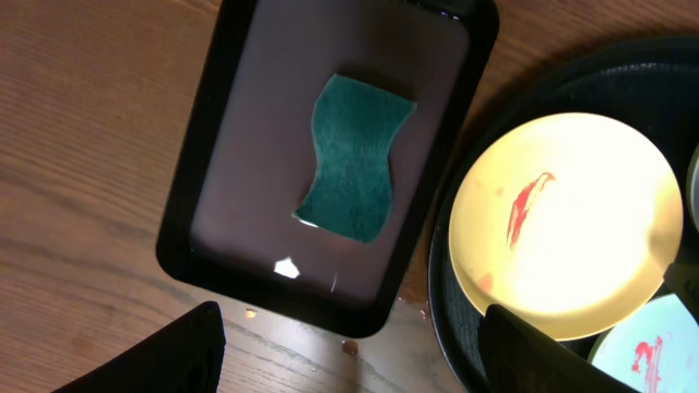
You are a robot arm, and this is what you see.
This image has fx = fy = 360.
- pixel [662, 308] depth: 301 mm
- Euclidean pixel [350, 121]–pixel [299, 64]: 68 mm
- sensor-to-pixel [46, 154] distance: 298 mm
